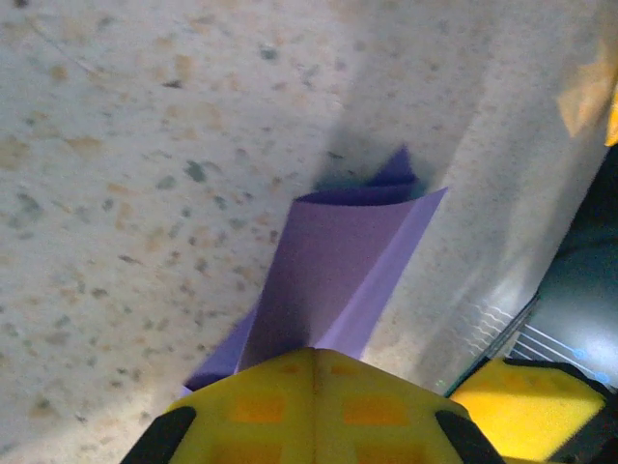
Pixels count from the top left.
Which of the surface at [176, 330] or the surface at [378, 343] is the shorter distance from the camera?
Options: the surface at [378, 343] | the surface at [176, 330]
the surface at [176, 330]
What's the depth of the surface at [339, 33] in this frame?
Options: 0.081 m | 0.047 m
0.081 m
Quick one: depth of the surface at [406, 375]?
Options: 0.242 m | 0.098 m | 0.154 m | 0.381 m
0.242 m
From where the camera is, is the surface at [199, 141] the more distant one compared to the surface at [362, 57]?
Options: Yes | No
No
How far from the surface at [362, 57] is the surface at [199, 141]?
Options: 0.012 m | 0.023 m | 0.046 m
0.046 m
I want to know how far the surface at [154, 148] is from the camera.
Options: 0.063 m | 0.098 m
0.063 m
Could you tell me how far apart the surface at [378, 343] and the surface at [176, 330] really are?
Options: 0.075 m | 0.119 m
0.119 m
